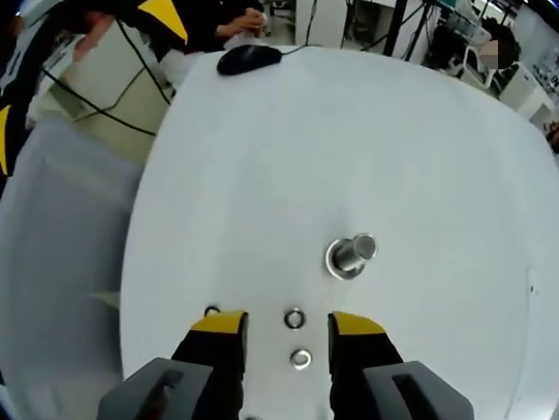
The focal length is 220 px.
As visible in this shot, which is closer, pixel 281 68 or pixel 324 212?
pixel 324 212

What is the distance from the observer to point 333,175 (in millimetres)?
223

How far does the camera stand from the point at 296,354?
0.158 metres

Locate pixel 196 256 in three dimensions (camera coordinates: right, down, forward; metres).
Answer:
(-0.079, 0.043, 0.195)

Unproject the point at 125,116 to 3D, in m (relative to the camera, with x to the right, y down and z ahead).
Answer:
(-1.235, -0.771, 1.335)

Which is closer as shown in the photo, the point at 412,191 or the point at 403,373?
the point at 403,373

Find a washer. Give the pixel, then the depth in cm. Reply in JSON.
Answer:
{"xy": [301, 358], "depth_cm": 15.7}

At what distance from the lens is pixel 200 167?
23.3 centimetres

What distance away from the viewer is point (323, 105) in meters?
0.265

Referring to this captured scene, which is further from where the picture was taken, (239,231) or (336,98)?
(336,98)

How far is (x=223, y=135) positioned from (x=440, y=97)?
38.6 centimetres

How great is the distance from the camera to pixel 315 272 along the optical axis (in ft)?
0.612

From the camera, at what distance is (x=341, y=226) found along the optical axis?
0.202 m

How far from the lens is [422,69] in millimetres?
320

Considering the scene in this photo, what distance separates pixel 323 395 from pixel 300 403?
23mm

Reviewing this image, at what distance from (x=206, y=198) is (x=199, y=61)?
1.002ft

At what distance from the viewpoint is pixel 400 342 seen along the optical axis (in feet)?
0.510
